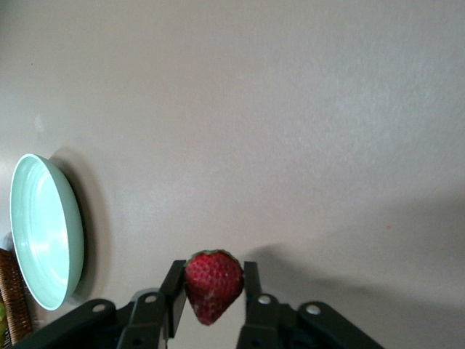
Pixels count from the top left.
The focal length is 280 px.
**Question:** Would the strawberry make it through a 5 cm-wide passage? Write 1 for yes and 0 for no.
**Answer:** 1

